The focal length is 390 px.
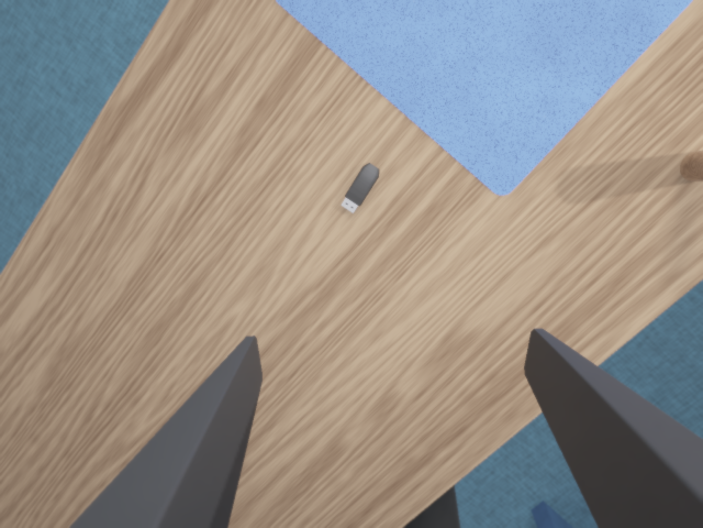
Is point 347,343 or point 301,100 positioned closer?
point 301,100

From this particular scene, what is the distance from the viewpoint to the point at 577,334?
1.213 ft

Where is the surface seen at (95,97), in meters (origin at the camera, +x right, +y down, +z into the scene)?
(-0.839, -0.544, 1.286)

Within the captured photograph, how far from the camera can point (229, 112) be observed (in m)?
0.381

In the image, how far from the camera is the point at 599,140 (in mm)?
337

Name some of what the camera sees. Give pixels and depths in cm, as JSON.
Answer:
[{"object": "plug", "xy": [360, 187], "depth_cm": 36.8}]

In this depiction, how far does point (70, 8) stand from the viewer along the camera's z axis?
1245 millimetres

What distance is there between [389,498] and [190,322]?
11.45 inches

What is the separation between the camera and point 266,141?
0.381 metres

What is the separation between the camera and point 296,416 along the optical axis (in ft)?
1.413

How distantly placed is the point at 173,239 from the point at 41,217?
6.19 inches

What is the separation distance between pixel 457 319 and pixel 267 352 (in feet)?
0.661

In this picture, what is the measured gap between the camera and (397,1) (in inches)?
13.40

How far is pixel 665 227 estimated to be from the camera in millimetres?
342

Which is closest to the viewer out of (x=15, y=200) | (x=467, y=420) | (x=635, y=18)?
(x=635, y=18)

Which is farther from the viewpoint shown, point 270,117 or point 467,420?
point 467,420

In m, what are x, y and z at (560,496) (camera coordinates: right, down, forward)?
(0.688, 0.764, 1.294)

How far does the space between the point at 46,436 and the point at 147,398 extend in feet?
0.516
